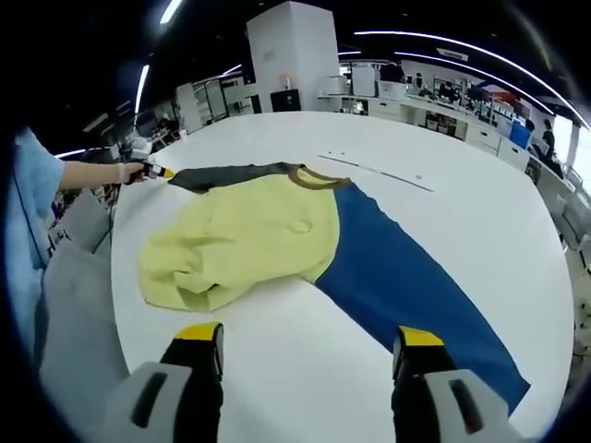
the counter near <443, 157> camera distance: 44.0cm
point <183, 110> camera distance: 409.8cm
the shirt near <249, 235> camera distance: 26.9cm
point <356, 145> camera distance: 51.1cm
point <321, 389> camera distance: 13.1cm
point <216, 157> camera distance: 59.8cm
